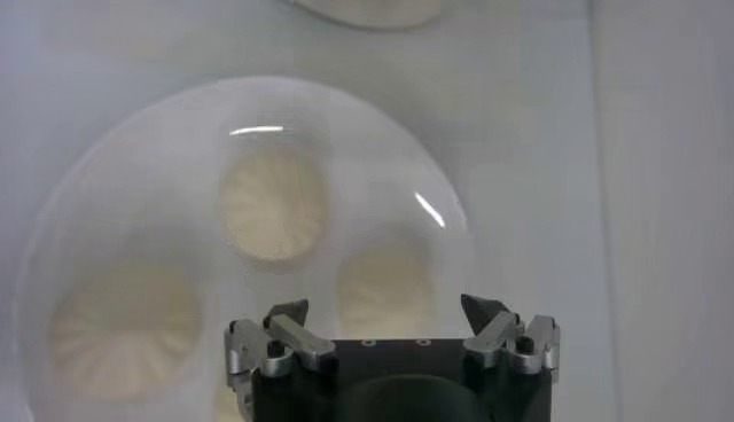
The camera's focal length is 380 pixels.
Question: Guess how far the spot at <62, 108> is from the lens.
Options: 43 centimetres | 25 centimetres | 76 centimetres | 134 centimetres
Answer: 25 centimetres

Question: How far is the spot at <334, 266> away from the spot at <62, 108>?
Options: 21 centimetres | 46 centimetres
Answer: 21 centimetres

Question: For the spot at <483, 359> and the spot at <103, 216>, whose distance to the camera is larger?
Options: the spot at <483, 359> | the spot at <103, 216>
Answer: the spot at <103, 216>

